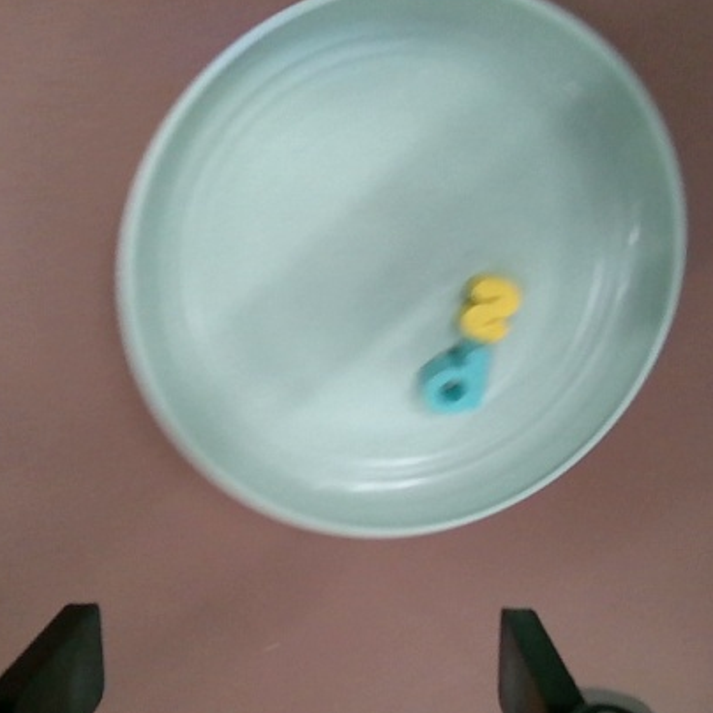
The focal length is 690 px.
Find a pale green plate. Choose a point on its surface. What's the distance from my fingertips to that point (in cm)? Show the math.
Where the fingertips would meet: pixel (307, 623), depth ≈ 16.4 cm
Pale green plate: pixel (408, 135), depth ≈ 23.8 cm
Ahead = object depth - fingertip depth = 23.8 - 16.4 = 7.4 cm
Right of the fingertips ≈ 3.1 cm
Down from the fingertips ≈ -14.4 cm
Distance = √(ahead² + right² + down²) = √(7.4² + 3.1² + (-14.4)²) = 16.5 cm
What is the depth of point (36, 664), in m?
0.122
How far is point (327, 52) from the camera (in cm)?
21.7
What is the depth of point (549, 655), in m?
0.125
